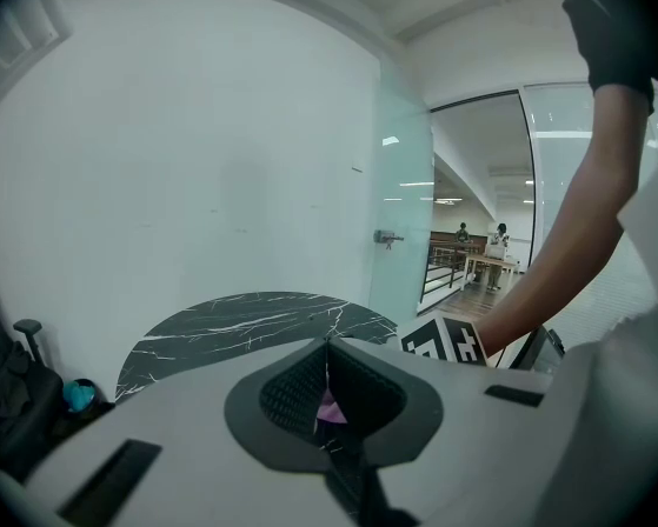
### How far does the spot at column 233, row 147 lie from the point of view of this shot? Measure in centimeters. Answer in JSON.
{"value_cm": 61.6}

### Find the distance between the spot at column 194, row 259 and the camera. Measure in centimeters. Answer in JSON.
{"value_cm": 62.5}

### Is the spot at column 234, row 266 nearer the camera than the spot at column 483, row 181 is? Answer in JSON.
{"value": true}

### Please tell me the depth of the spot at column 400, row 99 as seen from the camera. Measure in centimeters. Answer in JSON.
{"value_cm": 108.0}

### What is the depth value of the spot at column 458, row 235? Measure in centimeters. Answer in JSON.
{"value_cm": 380.4}

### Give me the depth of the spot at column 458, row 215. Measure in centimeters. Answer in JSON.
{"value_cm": 388.1}

